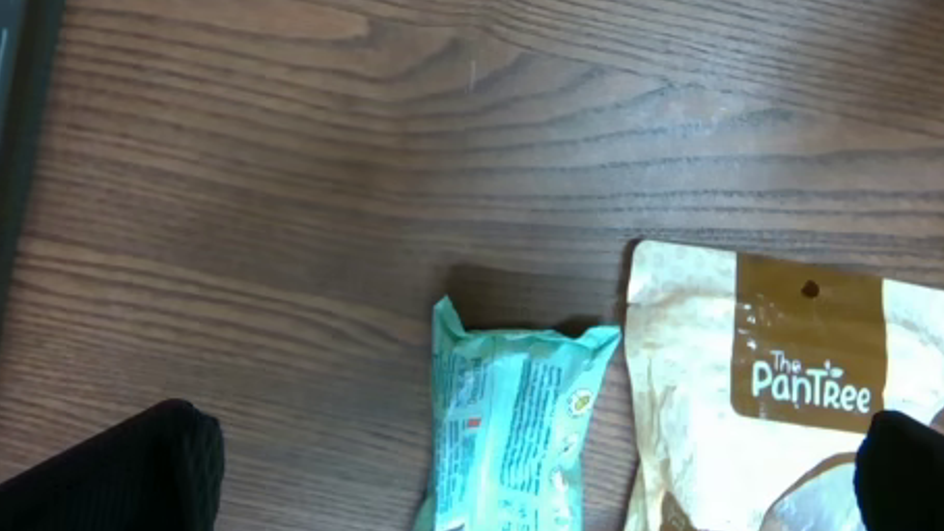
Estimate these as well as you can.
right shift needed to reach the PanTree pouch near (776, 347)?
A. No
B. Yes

B.

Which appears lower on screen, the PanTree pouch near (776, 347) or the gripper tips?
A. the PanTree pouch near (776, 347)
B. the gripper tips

B.

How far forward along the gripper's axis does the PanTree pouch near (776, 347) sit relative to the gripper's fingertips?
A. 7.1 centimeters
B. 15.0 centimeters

B.

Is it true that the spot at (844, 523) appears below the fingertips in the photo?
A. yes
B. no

A.

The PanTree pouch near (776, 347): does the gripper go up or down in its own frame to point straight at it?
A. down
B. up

A.

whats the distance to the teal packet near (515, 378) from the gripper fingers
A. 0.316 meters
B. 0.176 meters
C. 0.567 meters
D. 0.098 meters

B.

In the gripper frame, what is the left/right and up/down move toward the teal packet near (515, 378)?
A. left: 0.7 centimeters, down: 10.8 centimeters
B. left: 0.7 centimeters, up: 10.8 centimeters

A.

